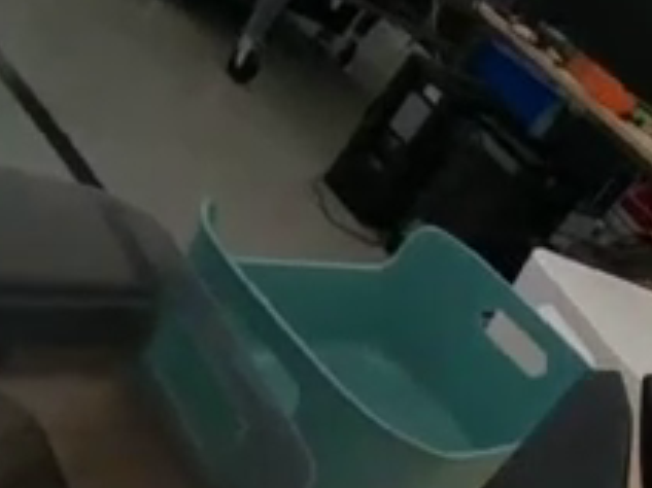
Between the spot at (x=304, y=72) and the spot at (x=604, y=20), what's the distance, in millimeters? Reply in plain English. Measured point to point, the spot at (x=304, y=72) and the spot at (x=604, y=20) are 1335 millimeters apart.
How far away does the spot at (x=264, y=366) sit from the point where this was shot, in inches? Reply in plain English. The spot at (x=264, y=366) has a depth from the camera of 14 inches.
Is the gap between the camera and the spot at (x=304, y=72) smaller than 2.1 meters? nope
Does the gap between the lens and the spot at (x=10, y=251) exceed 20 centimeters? yep
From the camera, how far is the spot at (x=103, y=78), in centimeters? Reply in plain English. Measured from the camera, the spot at (x=103, y=78) is 305 centimeters away.
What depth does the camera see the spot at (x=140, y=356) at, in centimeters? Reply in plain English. Along the camera's viewing axis, the spot at (x=140, y=356) is 36 centimeters out.
